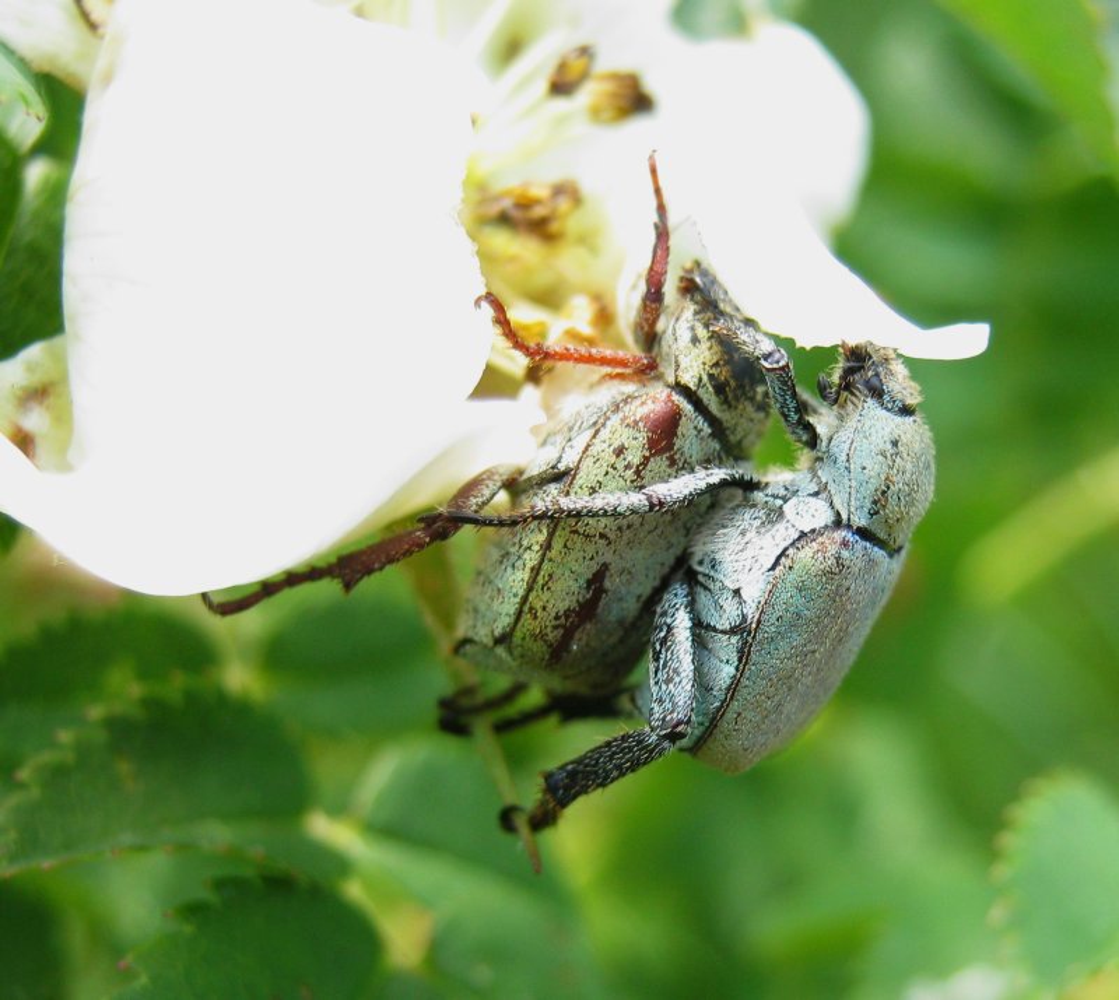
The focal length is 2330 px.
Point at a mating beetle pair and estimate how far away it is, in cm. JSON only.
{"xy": [683, 541], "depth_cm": 5.3}
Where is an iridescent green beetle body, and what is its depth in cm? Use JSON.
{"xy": [632, 560], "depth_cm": 5.1}
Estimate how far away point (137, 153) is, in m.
0.045
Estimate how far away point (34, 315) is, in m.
0.049
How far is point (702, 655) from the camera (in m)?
0.052
